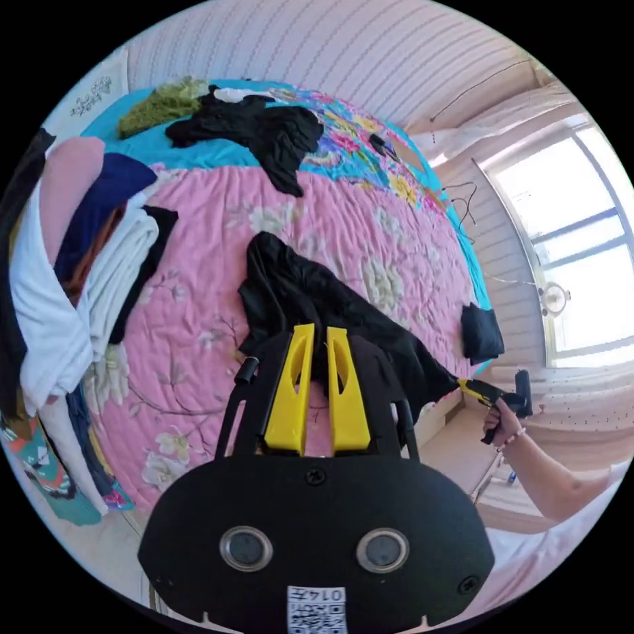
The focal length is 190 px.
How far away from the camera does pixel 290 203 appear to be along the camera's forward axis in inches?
18.55

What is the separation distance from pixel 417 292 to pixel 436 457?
1327mm

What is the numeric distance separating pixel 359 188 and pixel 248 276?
56.2 centimetres

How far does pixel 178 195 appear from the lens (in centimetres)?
34.6

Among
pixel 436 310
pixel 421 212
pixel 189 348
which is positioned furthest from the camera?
pixel 421 212

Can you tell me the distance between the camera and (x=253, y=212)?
1.386 ft

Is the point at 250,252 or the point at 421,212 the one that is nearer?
the point at 250,252

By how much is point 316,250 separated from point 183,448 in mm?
529

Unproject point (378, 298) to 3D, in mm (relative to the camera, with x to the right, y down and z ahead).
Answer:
(178, -53, 535)

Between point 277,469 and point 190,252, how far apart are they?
430mm

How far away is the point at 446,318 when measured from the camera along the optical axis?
0.663 metres

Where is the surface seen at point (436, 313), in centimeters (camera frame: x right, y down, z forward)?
(44.8, -1.5, 63.6)

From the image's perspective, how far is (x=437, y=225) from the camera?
845 millimetres

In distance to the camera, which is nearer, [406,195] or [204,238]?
[204,238]

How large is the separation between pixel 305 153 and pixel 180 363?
765 millimetres

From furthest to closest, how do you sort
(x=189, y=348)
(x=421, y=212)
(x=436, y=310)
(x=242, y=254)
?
1. (x=421, y=212)
2. (x=436, y=310)
3. (x=242, y=254)
4. (x=189, y=348)

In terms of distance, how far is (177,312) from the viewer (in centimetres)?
31.3

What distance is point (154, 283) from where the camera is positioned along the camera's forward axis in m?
0.302

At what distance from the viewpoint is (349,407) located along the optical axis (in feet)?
0.231

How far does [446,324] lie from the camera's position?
652mm

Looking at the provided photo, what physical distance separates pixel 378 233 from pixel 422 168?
1074 millimetres

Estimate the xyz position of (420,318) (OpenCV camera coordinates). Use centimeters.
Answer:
(34.6, 0.1, 58.8)

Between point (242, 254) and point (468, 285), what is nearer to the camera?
point (242, 254)
